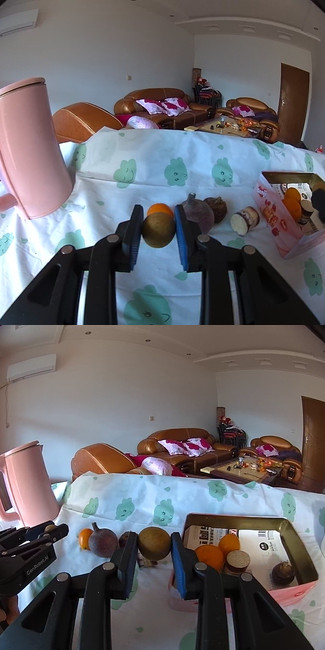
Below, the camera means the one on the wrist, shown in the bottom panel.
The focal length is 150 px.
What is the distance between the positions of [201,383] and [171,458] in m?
2.894

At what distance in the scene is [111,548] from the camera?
21.6 cm

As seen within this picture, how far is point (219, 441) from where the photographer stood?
159.21 inches

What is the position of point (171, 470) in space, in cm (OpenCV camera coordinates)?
(8.8, -16.8, 150.3)

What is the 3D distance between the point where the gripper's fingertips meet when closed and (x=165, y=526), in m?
0.172

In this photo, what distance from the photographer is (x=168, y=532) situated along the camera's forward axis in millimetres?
281

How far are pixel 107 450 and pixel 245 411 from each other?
405.2 cm

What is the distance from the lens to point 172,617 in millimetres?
131

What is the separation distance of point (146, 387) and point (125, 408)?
686 millimetres

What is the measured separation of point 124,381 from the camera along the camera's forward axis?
2220 millimetres

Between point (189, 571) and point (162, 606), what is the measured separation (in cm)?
12.4

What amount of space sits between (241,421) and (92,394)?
12.500 ft

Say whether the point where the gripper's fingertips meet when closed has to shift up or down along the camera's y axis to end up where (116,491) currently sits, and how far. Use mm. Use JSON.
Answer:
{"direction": "up", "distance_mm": 34}

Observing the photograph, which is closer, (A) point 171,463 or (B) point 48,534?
(B) point 48,534

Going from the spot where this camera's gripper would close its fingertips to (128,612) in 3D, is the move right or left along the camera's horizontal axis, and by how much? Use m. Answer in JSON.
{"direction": "left", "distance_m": 0.031}

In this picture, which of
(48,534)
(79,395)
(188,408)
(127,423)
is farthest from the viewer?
(188,408)

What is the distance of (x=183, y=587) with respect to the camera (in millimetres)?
65

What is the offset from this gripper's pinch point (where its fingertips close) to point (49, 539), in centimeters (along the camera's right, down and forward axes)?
(-12.0, 1.2, 0.4)

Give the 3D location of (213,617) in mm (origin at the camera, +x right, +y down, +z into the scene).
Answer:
(21, 48, 40)

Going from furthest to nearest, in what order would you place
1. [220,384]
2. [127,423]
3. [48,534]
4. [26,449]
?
1. [220,384]
2. [127,423]
3. [26,449]
4. [48,534]

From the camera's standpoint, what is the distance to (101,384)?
78.35 inches

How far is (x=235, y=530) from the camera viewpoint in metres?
0.254

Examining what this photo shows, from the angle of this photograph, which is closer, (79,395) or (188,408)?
(79,395)

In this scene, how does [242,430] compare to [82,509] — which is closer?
[82,509]

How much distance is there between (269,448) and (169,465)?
109.52 inches

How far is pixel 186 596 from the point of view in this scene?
0.060 metres

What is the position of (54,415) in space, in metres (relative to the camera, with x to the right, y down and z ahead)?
(-1.576, -1.123, 1.679)
